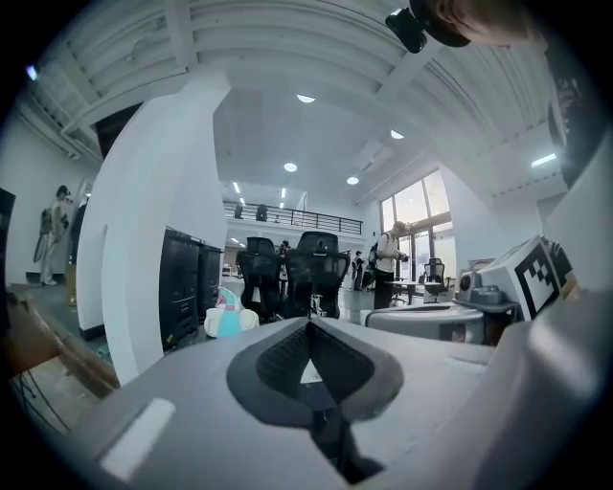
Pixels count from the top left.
The image puts pixel (398, 179) at a depth of 4.8 metres.
Pixel (413, 200) and pixel (245, 133) sit about 6.7 metres from each other.
The straight-line distance between pixel (422, 162) and pixel (379, 189) is 2.2 metres.
The depth of pixel (192, 178) is 1.6 metres.
Of pixel (379, 189) and pixel (245, 133), the one with the larger depth is pixel (379, 189).
